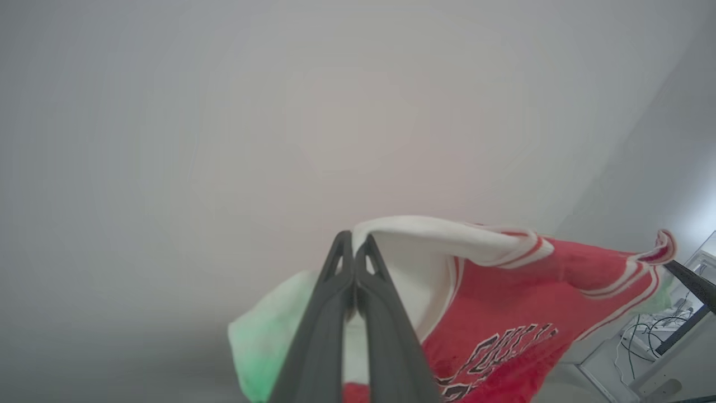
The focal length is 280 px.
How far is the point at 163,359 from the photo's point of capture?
41.4 cm

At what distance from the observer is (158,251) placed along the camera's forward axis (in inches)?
13.24

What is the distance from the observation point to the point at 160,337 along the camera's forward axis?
1.296ft

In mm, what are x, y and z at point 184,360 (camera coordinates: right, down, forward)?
(-269, 266, 423)

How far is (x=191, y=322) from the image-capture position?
15.51 inches

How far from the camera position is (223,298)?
0.386 m

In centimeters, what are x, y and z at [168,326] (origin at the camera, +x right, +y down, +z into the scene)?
(-26.9, 19.4, 38.9)

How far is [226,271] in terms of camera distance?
0.369 meters

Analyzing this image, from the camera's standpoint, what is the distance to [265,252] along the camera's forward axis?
0.371 metres

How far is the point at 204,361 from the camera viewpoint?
433 mm

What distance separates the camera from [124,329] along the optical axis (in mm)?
377

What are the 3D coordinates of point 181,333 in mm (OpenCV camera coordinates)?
(-256, 210, 399)
